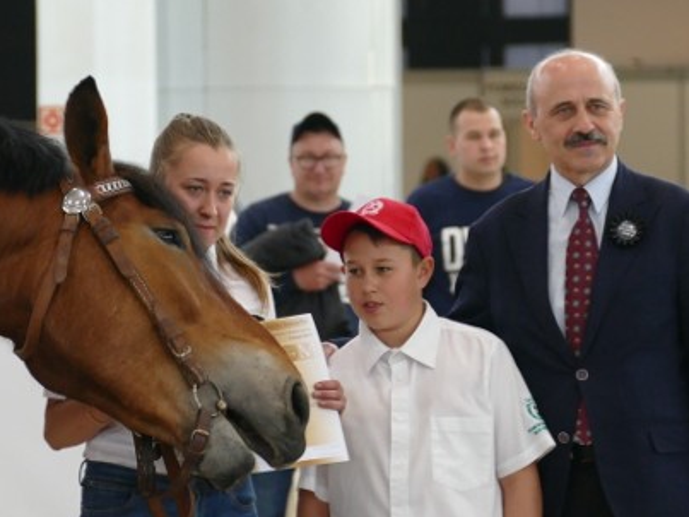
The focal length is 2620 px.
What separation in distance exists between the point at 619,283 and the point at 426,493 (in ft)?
1.86

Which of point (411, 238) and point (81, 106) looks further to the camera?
point (411, 238)

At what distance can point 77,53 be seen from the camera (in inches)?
628

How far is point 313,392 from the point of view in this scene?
5003 millimetres

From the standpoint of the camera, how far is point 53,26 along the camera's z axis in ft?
52.4

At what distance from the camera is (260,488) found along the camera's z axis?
7923mm

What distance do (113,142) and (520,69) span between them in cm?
1295

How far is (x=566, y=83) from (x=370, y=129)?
10010mm

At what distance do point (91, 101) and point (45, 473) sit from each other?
5320 mm

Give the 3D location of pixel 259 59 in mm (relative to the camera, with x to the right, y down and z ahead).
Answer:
(-492, -1147, 15064)

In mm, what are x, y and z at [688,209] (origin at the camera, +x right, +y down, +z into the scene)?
(683, -97, 5224)

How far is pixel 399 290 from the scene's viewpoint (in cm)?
515

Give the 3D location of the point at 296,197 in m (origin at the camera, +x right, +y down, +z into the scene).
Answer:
(-0.18, -0.22, 9.61)

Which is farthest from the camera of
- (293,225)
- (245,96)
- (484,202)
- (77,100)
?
(245,96)

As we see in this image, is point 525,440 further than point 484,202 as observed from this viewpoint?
No

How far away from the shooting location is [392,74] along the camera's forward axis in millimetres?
15603

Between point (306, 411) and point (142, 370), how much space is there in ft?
0.89

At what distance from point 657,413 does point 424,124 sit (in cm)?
2382

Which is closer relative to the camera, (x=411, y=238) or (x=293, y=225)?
(x=411, y=238)

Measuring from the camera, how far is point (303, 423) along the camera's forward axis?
13.6 feet

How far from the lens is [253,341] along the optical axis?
4193mm

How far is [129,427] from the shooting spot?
431 centimetres

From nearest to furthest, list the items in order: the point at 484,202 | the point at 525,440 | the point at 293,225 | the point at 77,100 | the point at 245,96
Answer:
1. the point at 77,100
2. the point at 525,440
3. the point at 293,225
4. the point at 484,202
5. the point at 245,96
